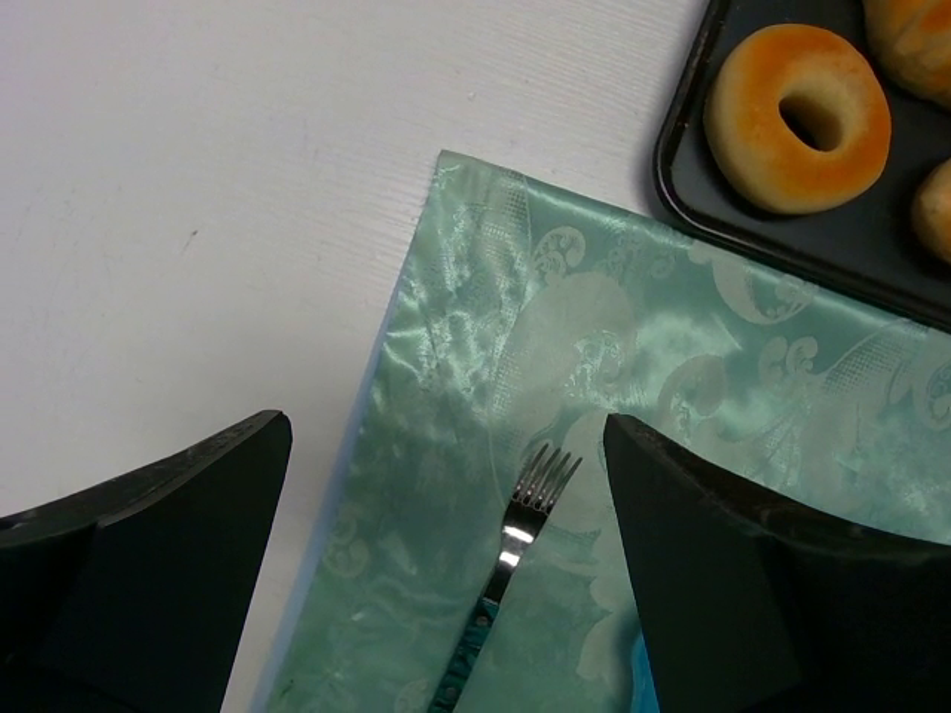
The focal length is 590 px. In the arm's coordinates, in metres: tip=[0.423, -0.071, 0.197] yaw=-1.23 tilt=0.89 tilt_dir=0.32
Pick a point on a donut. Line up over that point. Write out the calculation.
Donut: at (791, 75)
Spot straight below the gripper: (447, 392)
Offset right in the image ≈ 0.170 m
Offset up in the image ≈ 0.160 m
Image right, in the arm's axes = (cos(yaw), sin(yaw)) = (cos(-1.23), sin(-1.23)) = (0.334, -0.942)
Image up, in the arm's axes = (-sin(yaw), cos(yaw)) = (0.942, 0.334)
Move = offset right · image right + offset up · image up = 0.170 · (0.334, -0.942) + 0.160 · (0.942, 0.334) = (0.207, -0.107) m
Target = tip + move = (0.423, -0.071) + (0.207, -0.107) = (0.630, -0.178) m
Distance to move = √(0.207² + (-0.107)²) = 0.233 m
Lined up before the move (within 0.02 m)? 0.233 ≥ 0.02, so no
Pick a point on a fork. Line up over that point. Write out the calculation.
Fork: at (543, 479)
Spot straight below the gripper: (447, 392)
Offset right in the image ≈ 0.054 m
Offset up in the image ≈ -0.049 m
Image right, in the arm's axes = (cos(yaw), sin(yaw)) = (cos(-1.23), sin(-1.23)) = (0.334, -0.942)
Image up, in the arm's axes = (-sin(yaw), cos(yaw)) = (0.942, 0.334)
Move = offset right · image right + offset up · image up = 0.054 · (0.334, -0.942) + (-0.049) · (0.942, 0.334) = (-0.028, -0.067) m
Target = tip + move = (0.423, -0.071) + (-0.028, -0.067) = (0.395, -0.138) m
Distance to move = √((-0.028)² + (-0.067)²) = 0.073 m
Lined up before the move (within 0.02 m)? 0.073 ≥ 0.02, so no
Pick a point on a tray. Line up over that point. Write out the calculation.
Tray: at (856, 248)
Spot straight below the gripper: (447, 392)
Offset right in the image ≈ 0.228 m
Offset up in the image ≈ 0.081 m
Image right, in the arm's axes = (cos(yaw), sin(yaw)) = (cos(-1.23), sin(-1.23)) = (0.334, -0.942)
Image up, in the arm's axes = (-sin(yaw), cos(yaw)) = (0.942, 0.334)
Move = offset right · image right + offset up · image up = 0.228 · (0.334, -0.942) + 0.081 · (0.942, 0.334) = (0.152, -0.188) m
Target = tip + move = (0.423, -0.071) + (0.152, -0.188) = (0.575, -0.259) m
Distance to move = √(0.152² + (-0.188)²) = 0.242 m
Lined up before the move (within 0.02 m)? 0.242 ≥ 0.02, so no
